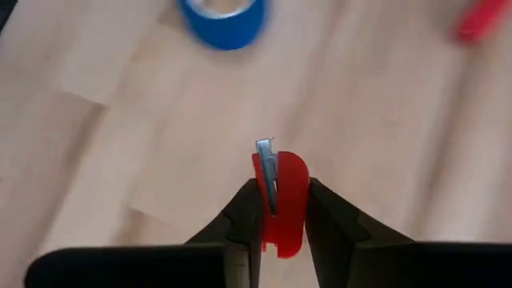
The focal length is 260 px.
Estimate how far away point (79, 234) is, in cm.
17.7
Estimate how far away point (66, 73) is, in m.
0.190
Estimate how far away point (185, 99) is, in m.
0.188
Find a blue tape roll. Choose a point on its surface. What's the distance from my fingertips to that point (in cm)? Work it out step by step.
Where the fingertips would meet: at (285, 187), depth ≈ 10.9 cm
Blue tape roll: at (228, 31), depth ≈ 17.8 cm
Forward = object depth - fingertip depth = 17.8 - 10.9 = 6.9 cm
Right of the fingertips ≈ -3.3 cm
Down from the fingertips ≈ -9.6 cm
Distance = sqrt(forward^2 + right^2 + down^2) = sqrt(6.9^2 + (-3.3)^2 + (-9.6)^2) = 12.3 cm
